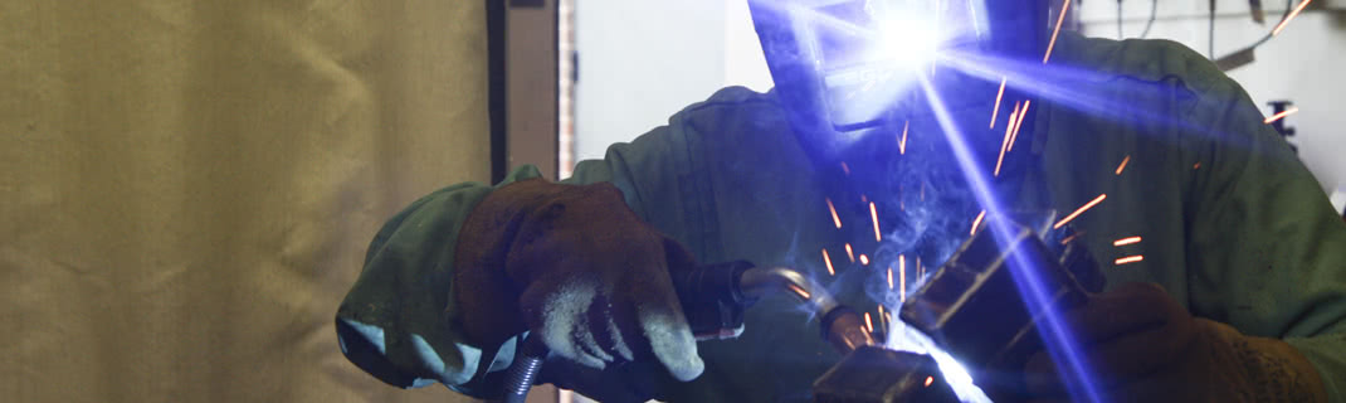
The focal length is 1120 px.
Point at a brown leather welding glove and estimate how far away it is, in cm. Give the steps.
Pixel: (574, 276)
Opposite edges: (461, 231), (695, 341)
Size in pixels = sqrt((695 - 461)**2 + (341 - 231)**2) = 259 px
Physical size ~ 19.0 cm
Distance from the camera = focal length * physical size / size in pixels = 1120 * 19.0 / 259 = 82.2 cm
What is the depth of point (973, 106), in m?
0.866
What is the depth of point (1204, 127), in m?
0.997
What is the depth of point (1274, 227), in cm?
94.0
